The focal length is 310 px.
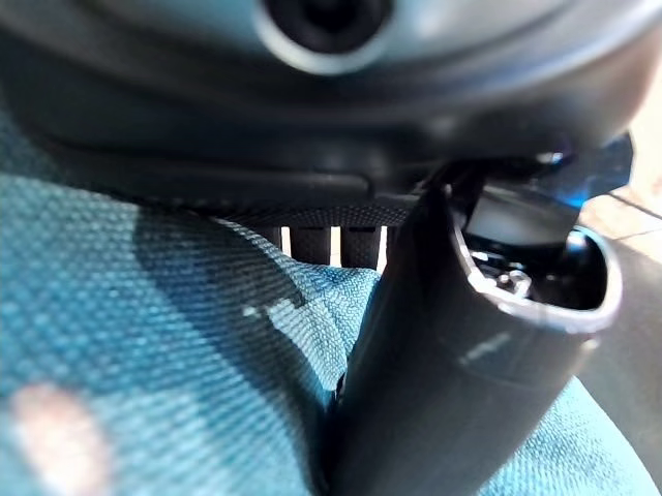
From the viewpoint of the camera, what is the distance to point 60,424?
0.131ft

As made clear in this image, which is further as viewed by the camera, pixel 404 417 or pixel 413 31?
pixel 404 417

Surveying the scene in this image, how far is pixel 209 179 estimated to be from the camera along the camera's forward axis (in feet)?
0.20

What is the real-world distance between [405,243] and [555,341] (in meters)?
0.03

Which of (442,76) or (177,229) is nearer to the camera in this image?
(442,76)

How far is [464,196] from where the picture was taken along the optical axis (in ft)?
0.20

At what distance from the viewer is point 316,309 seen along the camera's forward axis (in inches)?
3.81

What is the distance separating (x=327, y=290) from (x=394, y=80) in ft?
0.25

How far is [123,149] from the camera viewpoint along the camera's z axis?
5.5 cm

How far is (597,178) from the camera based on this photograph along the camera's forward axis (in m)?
0.06

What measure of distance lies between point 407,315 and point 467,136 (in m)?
0.03

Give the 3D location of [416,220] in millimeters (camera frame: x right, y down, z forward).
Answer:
(15, -8, 66)

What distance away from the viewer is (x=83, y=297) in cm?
4.9

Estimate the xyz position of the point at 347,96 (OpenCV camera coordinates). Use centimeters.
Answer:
(0.0, -2.5, 4.8)

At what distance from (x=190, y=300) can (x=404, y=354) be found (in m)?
0.04

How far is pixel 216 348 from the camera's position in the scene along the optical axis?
6.3 cm
